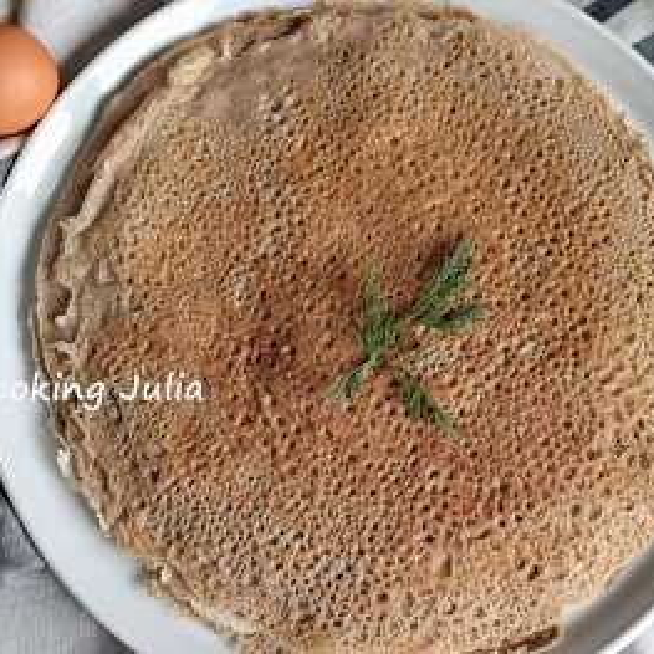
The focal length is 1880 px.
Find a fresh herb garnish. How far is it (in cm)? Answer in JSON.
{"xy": [394, 327], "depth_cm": 74.6}
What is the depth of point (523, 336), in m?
0.753
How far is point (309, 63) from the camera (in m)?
0.775
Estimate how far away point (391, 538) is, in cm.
74.9
